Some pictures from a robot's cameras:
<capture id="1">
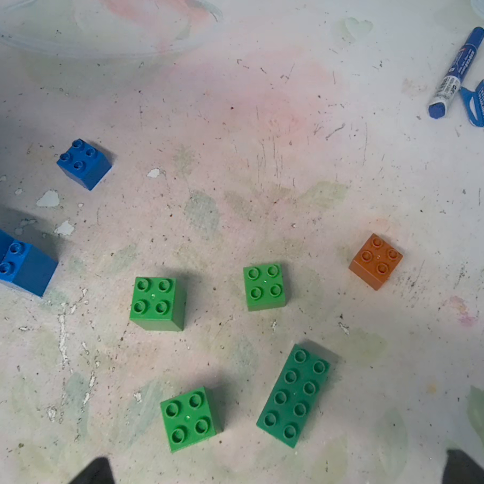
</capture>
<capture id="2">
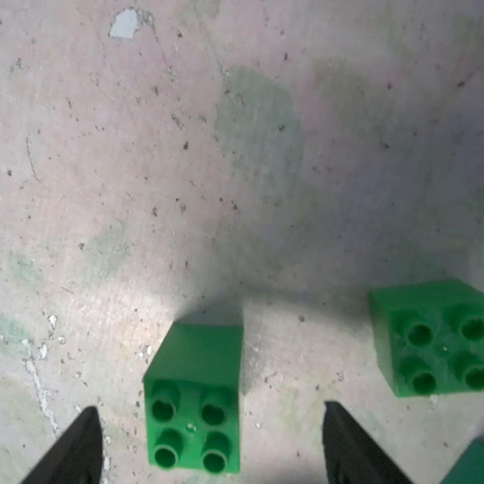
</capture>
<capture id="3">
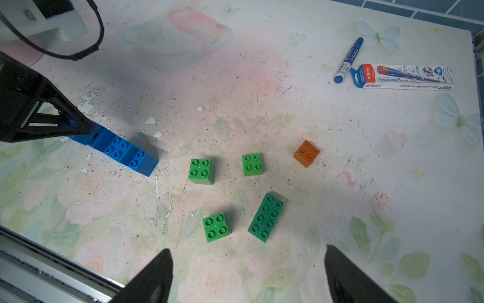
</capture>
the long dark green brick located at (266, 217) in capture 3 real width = 3.2 cm
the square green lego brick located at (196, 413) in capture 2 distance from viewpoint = 10.8 cm
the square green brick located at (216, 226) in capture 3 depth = 24.3 cm
